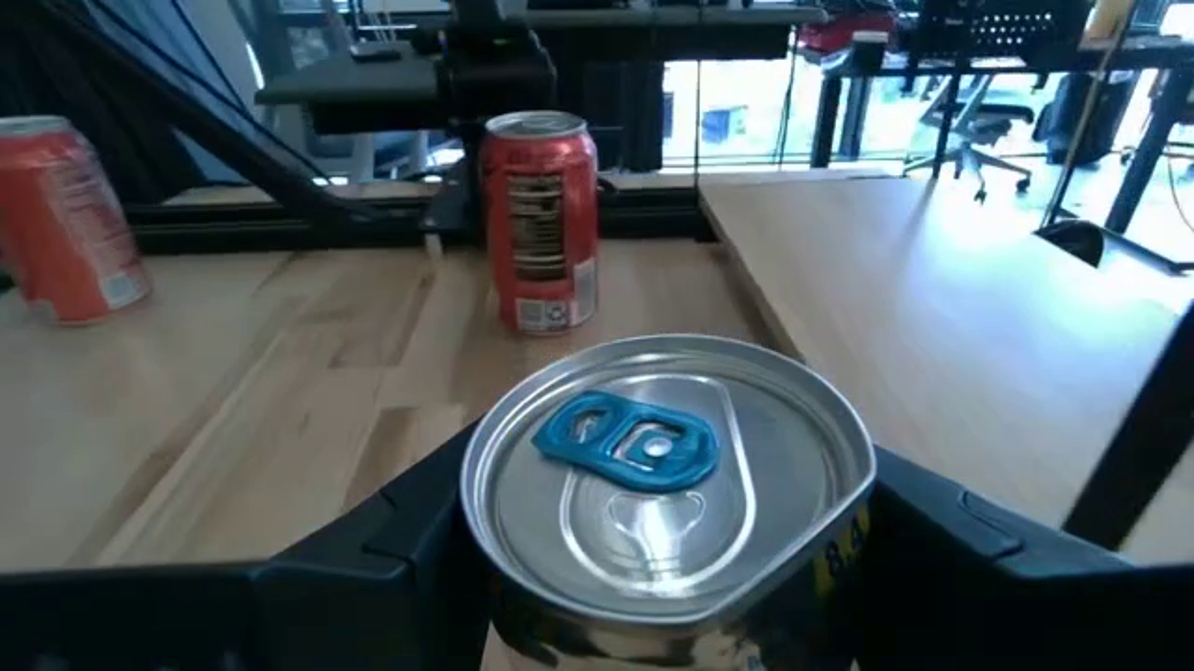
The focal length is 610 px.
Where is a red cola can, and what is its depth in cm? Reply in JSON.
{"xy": [68, 250], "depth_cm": 37.0}
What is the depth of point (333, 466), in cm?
27.9
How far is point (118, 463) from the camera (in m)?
0.28
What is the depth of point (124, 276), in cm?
39.7
